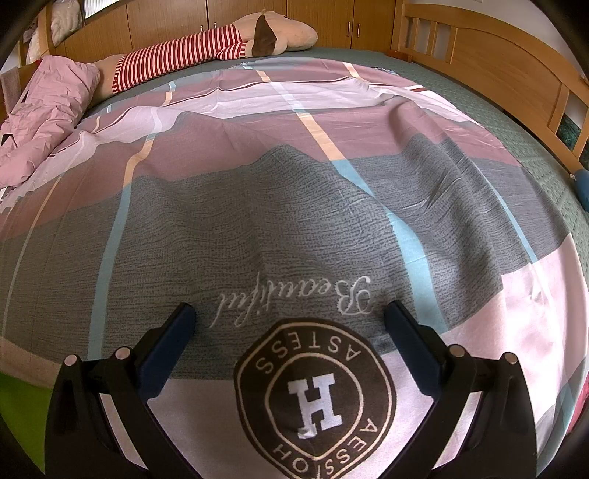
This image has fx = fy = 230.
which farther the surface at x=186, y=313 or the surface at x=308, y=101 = surface at x=308, y=101
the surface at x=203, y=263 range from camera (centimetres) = 12.0
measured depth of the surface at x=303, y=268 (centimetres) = 11.9
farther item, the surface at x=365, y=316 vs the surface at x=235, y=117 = surface at x=235, y=117
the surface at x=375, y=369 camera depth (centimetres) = 8.7
